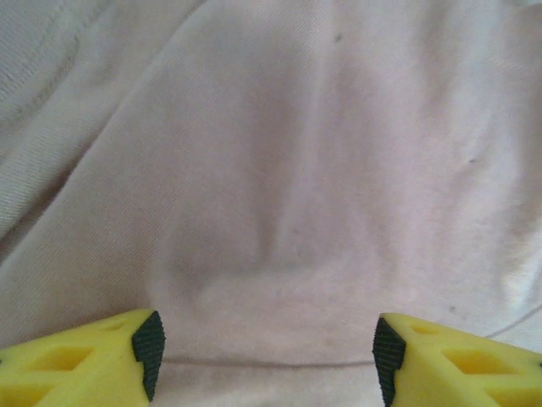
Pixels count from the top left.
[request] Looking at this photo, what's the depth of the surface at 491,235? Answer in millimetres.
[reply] It's roughly 155 mm from the lens.
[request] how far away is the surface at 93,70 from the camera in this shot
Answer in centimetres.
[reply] Estimated at 9.5 cm.
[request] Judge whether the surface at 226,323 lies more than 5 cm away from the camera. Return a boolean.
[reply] true
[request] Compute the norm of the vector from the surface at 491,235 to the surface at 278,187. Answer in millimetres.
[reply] I get 110 mm.
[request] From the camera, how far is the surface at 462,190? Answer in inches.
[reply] Approximately 5.8 in.
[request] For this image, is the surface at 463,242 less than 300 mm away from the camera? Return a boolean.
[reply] true
